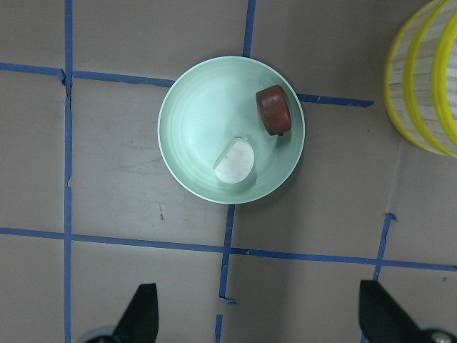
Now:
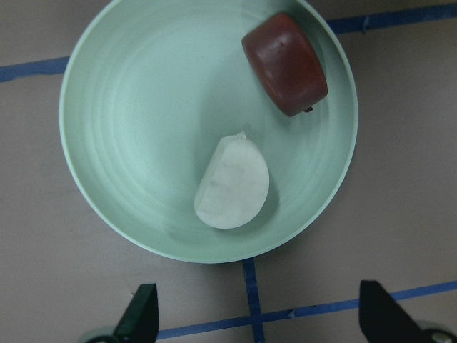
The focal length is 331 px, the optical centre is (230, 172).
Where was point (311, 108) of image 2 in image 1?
[282, 134]
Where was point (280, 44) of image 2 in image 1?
[273, 100]
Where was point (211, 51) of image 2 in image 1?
[240, 95]
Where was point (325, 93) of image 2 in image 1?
[290, 128]
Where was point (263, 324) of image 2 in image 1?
[230, 254]
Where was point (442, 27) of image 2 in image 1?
[355, 110]
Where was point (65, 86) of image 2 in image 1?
[168, 94]
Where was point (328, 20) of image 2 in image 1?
[297, 93]
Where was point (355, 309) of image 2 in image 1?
[285, 258]
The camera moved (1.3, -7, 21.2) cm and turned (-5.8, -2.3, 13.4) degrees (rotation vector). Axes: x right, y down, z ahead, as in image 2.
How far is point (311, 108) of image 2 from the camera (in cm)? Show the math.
Same point in image 1: (282, 134)
Lens distortion: small
Without the rotation = (282, 134) rotated by (5.8, 2.3, -13.4) degrees = (282, 86)
Disparity in x = 282 - 311 = -29 px
Pixels from centre = 282 - 230 = 52 px
Depth = (focal length × move right - pixels from centre × move ahead) / disparity = (331 × 1.3 - 52 × 21.2) / (-29) = (430.3 - 1102.4) / (-29) = -672.1 / (-29) = 23.2 cm
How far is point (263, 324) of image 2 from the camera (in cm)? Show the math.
Same point in image 1: (230, 254)
Lens distortion: small
Without the rotation = (230, 254) rotated by (5.8, 2.3, -13.4) degrees = (258, 216)
Disparity in y = 216 - 324 = -108 px
Pixels from centre = 216 - 172 = 44 px
Depth = (focal length × move down - pixels from centre × move ahead) / disparity = (331 × (-7) - 44 × 21.2) / (-108) = (-2317 - 932.8) / (-108) = -3249.8 / (-108) = 30.1 cm
